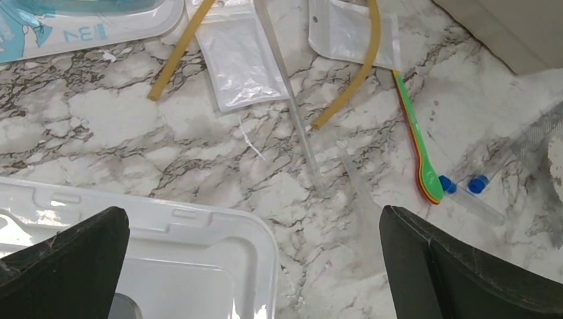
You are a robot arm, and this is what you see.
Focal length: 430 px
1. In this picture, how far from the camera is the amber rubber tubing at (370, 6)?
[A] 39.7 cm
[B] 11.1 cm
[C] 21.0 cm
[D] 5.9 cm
A
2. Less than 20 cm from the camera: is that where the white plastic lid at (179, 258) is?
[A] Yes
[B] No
B
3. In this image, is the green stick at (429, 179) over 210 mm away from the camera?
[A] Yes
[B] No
A
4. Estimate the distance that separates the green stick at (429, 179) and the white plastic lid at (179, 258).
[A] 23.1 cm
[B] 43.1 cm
A
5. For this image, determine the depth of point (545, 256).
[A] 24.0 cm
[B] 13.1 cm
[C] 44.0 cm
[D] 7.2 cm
C
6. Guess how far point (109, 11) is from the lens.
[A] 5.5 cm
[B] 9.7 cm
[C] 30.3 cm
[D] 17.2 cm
C
